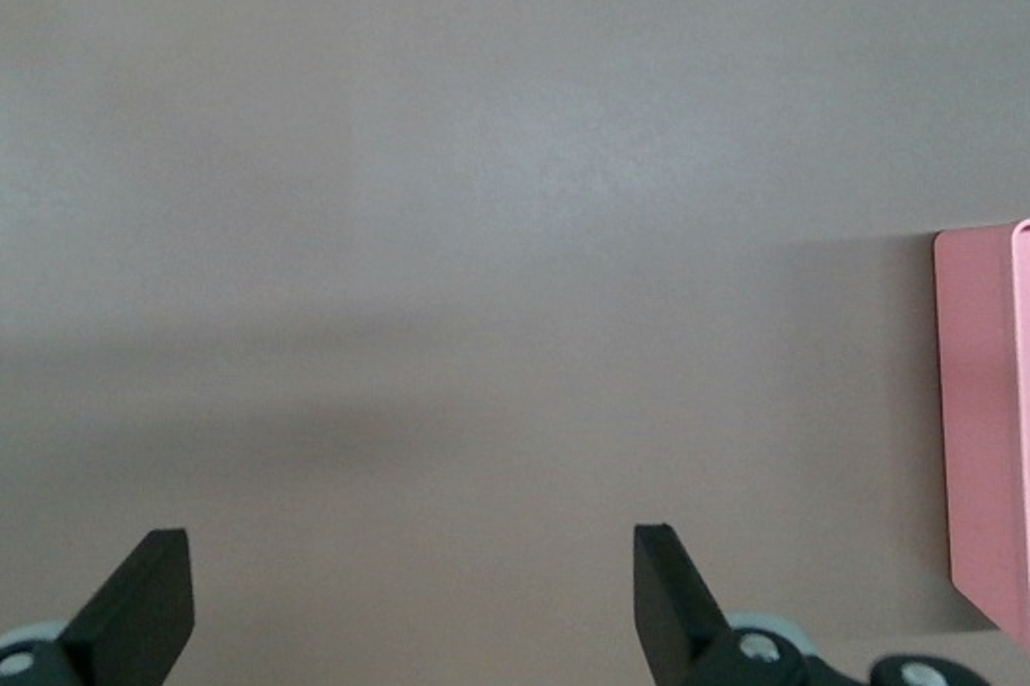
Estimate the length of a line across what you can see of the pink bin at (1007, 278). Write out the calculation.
Real span ≈ 30.5 cm
Opposite edges: (1008, 224), (1008, 632)
Span in the image = 632 - 224 = 408 px
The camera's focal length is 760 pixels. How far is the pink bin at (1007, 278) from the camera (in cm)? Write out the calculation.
Distance from the camera = focal length · real span / span in the image = 760 · 30.5 / 408 = 56.8 cm
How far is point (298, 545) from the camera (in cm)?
61.5
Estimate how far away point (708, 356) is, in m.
0.61
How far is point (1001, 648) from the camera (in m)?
0.62
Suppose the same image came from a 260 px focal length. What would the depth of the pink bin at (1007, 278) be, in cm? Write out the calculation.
Distance from the camera = focal length · real span / span in the image = 260 · 30.5 / 408 = 19.4 cm
